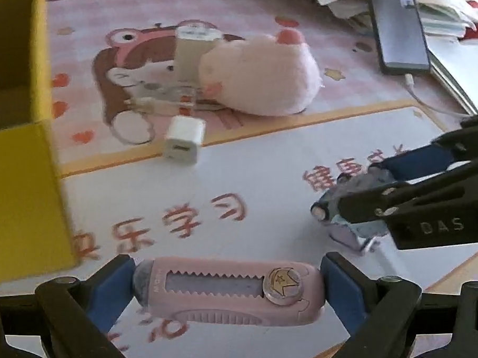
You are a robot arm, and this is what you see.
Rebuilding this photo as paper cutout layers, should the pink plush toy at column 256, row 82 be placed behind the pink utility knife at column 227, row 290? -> Yes.
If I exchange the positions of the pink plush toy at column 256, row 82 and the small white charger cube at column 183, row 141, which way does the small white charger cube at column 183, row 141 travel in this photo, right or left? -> Right.
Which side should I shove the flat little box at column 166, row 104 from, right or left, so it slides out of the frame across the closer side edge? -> Right.
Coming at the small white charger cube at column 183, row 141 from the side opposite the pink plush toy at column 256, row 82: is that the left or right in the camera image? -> Left.
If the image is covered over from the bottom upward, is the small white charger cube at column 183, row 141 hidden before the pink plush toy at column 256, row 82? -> Yes.
